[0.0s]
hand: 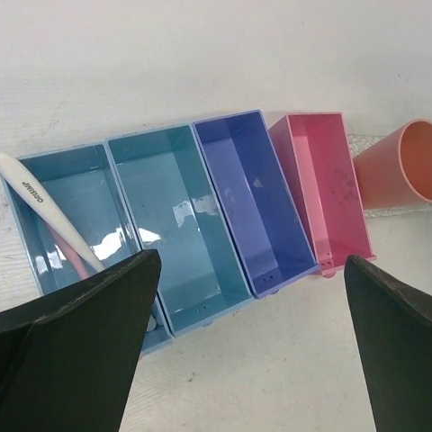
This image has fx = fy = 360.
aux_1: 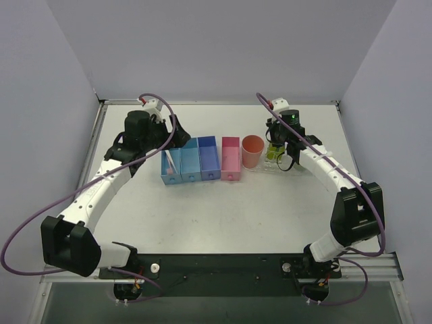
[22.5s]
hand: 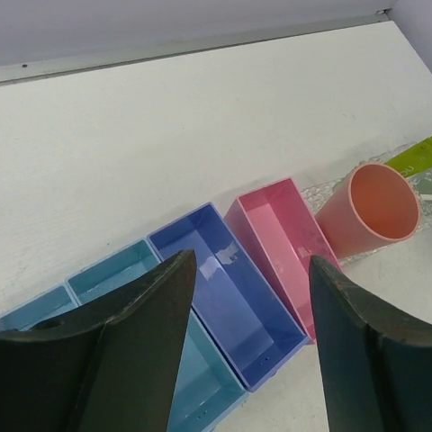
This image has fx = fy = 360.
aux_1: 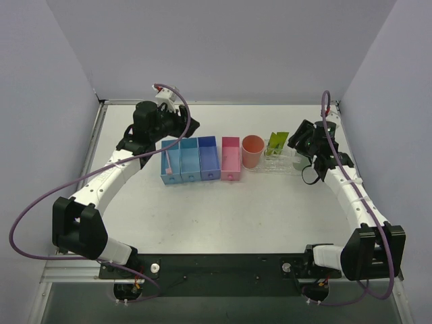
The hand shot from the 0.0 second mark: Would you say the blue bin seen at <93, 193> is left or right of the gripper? left
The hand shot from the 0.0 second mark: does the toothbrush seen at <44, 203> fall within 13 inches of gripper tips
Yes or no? yes
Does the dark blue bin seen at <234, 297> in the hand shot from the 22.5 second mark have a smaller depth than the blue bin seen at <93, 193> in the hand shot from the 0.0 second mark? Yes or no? no
